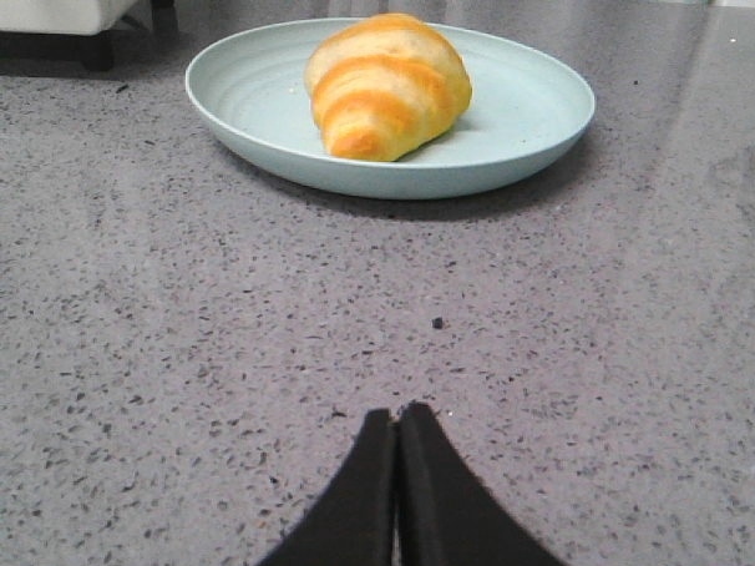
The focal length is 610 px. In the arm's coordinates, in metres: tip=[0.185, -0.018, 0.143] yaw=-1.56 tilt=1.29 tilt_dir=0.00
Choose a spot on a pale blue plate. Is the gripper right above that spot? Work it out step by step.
Pale blue plate: at (523, 125)
Spot straight below the gripper: (403, 558)
Gap right in the image ~ 0.070 m
Gap up in the image ~ 0.238 m
Image right, in the arm's axes = (cos(yaw), sin(yaw)) = (cos(-1.56), sin(-1.56)) = (0.011, -1.000)
Image up, in the arm's axes = (-sin(yaw), cos(yaw)) = (1.000, 0.011)
Move = gap right * image right + gap up * image up = 0.070 * (0.011, -1.000) + 0.238 * (1.000, 0.011) = (0.239, -0.067) m
Target = tip + move = (0.185, -0.018) + (0.239, -0.067) = (0.424, -0.085) m
Length of the move = sqrt(0.239**2 + (-0.067)**2) = 0.248 m
Lined up (within 0.02 m)? 0.248 >= 0.02, so no
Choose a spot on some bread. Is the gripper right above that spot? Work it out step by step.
Bread: at (386, 84)
Spot straight below the gripper: (403, 558)
Gap right in the image ~ -0.005 m
Gap up in the image ~ 0.201 m
Image right, in the arm's axes = (cos(yaw), sin(yaw)) = (cos(-1.56), sin(-1.56)) = (0.011, -1.000)
Image up, in the arm's axes = (-sin(yaw), cos(yaw)) = (1.000, 0.011)
Move = gap right * image right + gap up * image up = -0.005 * (0.011, -1.000) + 0.201 * (1.000, 0.011) = (0.201, 0.007) m
Target = tip + move = (0.185, -0.018) + (0.201, 0.007) = (0.386, -0.011) m
Length of the move = sqrt(0.201**2 + 0.007**2) = 0.201 m
Lined up (within 0.02 m)? 0.201 >= 0.02, so no
